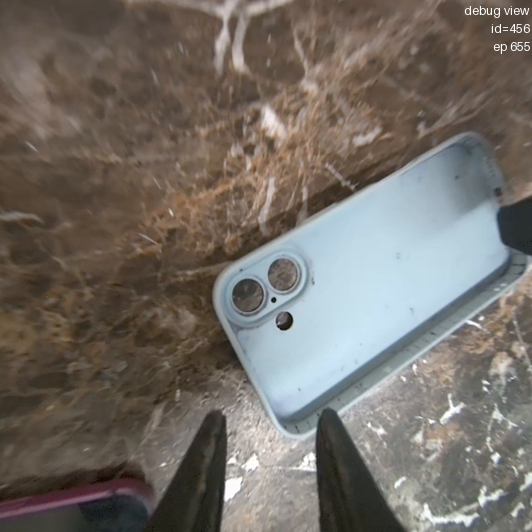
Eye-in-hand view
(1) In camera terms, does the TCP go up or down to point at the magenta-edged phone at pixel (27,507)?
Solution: Down.
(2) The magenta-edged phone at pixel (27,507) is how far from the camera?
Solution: ~11.1 cm.
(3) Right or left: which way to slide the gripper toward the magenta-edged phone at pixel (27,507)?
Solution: Left.
